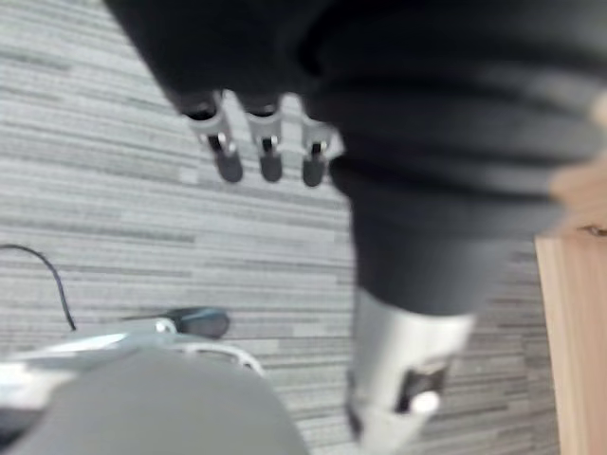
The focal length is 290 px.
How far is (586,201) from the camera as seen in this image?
0.739m

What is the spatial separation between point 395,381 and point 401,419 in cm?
2.2

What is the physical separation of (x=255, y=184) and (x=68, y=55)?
49.6 cm

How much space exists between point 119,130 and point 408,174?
0.767 meters

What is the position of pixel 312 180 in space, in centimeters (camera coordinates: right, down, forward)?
(0.1, -3.4, 17.6)

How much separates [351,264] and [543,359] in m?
0.707

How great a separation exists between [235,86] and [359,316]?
65 millimetres

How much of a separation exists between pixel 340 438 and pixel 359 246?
0.739 m

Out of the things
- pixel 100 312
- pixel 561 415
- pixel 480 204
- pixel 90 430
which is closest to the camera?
pixel 480 204

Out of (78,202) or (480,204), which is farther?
(78,202)

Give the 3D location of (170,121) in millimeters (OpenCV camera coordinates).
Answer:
(-330, -267, 674)

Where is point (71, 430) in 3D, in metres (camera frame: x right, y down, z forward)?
(-0.083, 0.068, 0.098)

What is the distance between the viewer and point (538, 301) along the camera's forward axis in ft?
3.020

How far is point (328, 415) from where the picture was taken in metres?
0.650

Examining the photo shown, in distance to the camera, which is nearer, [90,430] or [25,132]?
[90,430]

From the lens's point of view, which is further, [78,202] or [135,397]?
[78,202]

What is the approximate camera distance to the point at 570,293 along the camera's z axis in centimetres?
89.4

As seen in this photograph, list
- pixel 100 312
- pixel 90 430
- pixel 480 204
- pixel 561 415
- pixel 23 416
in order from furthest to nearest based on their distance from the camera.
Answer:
pixel 561 415
pixel 100 312
pixel 23 416
pixel 90 430
pixel 480 204

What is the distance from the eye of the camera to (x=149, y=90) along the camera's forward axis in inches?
26.53

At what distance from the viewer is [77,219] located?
0.579 metres

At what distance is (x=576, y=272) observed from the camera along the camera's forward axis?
0.911m

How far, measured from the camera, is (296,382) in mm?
643

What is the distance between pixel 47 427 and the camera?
9.7 centimetres
